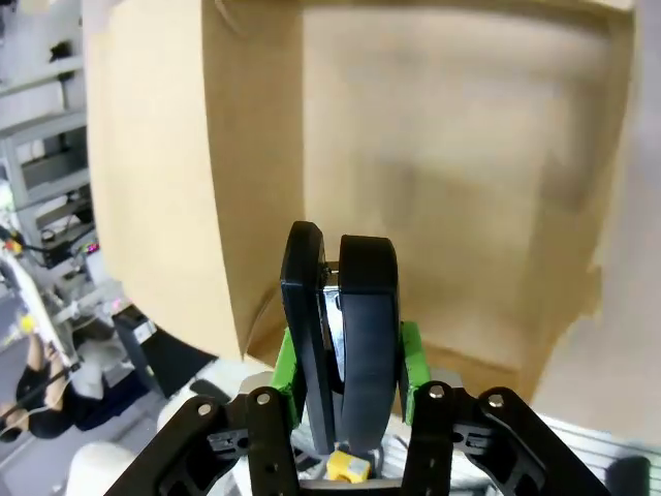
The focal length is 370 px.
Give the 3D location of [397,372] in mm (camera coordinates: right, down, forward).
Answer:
(23, 40, 127)

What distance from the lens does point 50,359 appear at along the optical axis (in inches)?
66.70

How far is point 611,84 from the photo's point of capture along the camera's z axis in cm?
13.9

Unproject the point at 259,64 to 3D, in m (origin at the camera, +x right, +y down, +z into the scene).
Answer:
(-0.040, -0.108, 0.191)

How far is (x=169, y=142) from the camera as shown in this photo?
0.19 metres

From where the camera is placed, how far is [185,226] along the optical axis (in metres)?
0.22

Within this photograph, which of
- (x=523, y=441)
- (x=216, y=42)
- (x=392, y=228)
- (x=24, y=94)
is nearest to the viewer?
(x=523, y=441)

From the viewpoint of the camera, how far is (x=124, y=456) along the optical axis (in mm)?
338

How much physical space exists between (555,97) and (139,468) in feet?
0.76

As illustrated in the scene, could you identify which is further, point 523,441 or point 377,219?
point 377,219

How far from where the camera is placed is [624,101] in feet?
0.46

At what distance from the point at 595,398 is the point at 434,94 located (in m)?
0.24

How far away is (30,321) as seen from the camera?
1.58 m

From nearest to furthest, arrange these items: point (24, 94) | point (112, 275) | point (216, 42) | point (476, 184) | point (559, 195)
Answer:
point (216, 42) < point (559, 195) < point (476, 184) < point (112, 275) < point (24, 94)

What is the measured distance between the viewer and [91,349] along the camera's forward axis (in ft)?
6.07

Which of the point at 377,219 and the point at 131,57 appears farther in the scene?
the point at 377,219

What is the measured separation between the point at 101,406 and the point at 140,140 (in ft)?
8.23

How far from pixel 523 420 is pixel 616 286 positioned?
0.510 ft

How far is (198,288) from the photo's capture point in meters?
0.24

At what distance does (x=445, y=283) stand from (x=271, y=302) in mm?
121

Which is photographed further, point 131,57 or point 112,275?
point 112,275

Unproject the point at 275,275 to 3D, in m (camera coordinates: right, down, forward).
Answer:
(-0.038, 0.013, 0.261)

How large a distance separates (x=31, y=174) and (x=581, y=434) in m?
2.27
